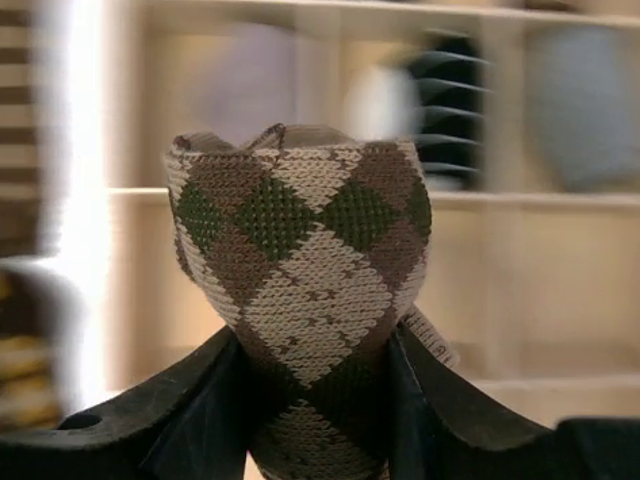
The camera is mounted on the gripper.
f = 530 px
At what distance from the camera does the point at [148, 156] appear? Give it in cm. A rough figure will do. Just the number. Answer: 33
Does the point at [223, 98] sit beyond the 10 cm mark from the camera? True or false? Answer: true
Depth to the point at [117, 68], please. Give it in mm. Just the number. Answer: 293
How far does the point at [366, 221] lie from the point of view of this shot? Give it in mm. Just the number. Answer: 104
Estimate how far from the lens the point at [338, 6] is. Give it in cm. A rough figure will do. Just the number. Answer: 31
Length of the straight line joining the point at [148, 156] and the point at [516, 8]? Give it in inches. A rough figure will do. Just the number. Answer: 10
